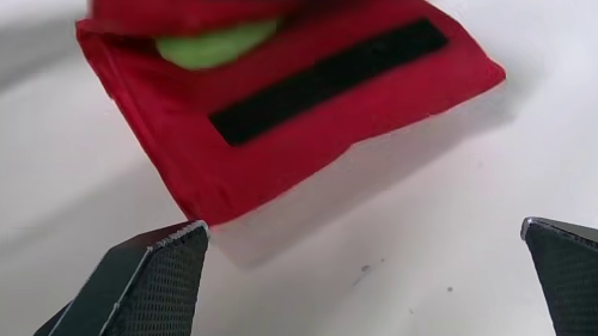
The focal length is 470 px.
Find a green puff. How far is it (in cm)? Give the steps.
Pixel: (217, 48)
Edges: (161, 56), (267, 39)
Size in the image = √((267 - 161)² + (56 - 39)²) = 107 px
Real size ≈ 5.4 cm
Distance from the camera = focal length × real size / size in the image = 470 × 5.4 / 107 = 23.7 cm
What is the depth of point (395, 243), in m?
0.212
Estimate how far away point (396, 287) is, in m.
0.199
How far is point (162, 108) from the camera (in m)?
0.217
